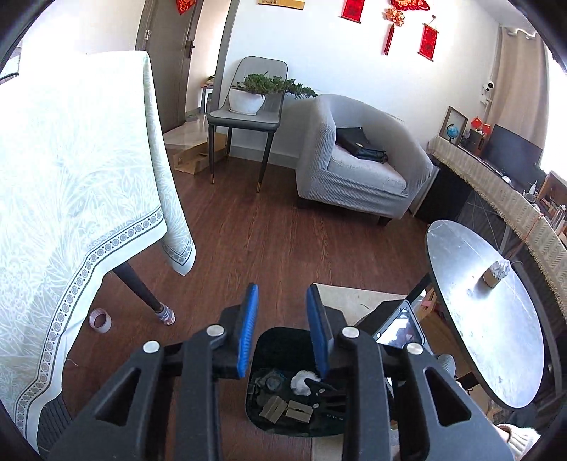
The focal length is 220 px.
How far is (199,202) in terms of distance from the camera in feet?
3.688

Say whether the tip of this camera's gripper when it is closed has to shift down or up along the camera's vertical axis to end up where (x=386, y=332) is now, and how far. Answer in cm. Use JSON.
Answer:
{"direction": "down", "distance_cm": 4.9}

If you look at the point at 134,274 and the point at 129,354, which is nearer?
the point at 134,274

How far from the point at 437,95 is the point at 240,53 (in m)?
1.532

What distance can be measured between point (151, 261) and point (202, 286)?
25.3 centimetres

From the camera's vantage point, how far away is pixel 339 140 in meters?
1.238

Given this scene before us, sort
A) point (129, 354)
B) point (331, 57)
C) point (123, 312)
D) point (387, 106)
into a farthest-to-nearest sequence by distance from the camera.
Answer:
point (387, 106), point (331, 57), point (123, 312), point (129, 354)

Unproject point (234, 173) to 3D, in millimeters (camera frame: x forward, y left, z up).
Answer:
(1437, 329, 425)

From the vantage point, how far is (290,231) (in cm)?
109.3

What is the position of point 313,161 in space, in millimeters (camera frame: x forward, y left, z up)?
(1006, -151, 357)

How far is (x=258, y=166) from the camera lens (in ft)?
5.193

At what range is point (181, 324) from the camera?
24.53 inches

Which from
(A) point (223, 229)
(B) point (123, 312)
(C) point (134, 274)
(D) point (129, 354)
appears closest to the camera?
(C) point (134, 274)

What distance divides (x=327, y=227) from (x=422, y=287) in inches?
27.89

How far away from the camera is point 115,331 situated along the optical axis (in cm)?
51.9

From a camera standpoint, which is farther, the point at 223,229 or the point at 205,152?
the point at 205,152

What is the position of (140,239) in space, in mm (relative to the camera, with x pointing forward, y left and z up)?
(275, 209, -7)

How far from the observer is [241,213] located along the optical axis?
112.2cm

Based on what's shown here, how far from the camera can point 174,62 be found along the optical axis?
4.964 ft

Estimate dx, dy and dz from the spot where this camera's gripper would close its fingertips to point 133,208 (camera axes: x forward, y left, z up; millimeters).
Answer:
(116, 203, 71)

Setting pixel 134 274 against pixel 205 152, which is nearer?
pixel 134 274

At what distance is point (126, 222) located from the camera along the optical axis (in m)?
0.242

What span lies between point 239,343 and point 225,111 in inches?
52.99

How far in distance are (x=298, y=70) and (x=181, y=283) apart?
1474 mm

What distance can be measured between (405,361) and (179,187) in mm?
1359

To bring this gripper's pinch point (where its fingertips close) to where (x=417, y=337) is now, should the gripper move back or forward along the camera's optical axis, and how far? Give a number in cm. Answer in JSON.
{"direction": "forward", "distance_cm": 3.4}

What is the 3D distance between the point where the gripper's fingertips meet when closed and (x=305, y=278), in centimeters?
77.3
